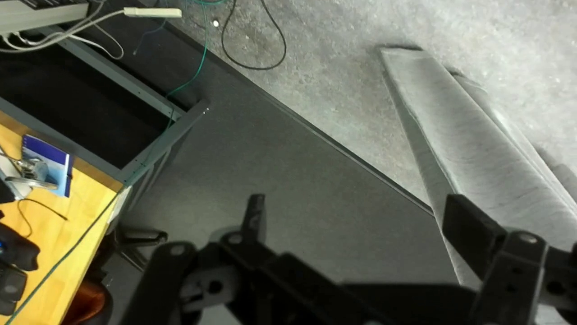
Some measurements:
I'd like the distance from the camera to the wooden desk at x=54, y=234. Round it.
116 cm
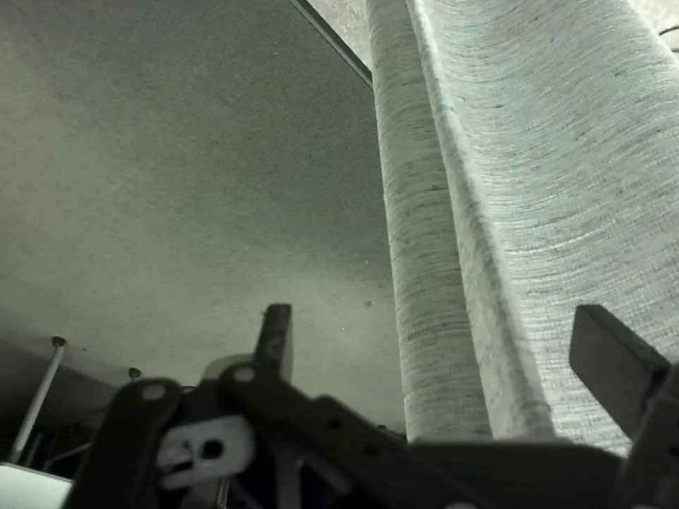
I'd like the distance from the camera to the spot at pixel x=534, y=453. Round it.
9 cm
